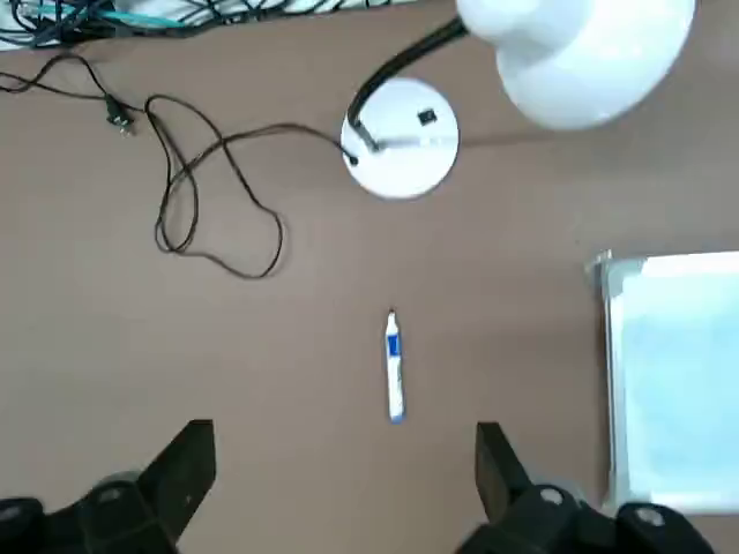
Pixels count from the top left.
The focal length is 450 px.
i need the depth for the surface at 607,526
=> around 94 millimetres
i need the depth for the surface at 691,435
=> around 516 millimetres
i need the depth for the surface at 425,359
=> around 547 millimetres
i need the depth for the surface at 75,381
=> around 583 millimetres
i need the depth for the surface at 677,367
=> around 515 millimetres
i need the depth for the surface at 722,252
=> around 513 millimetres
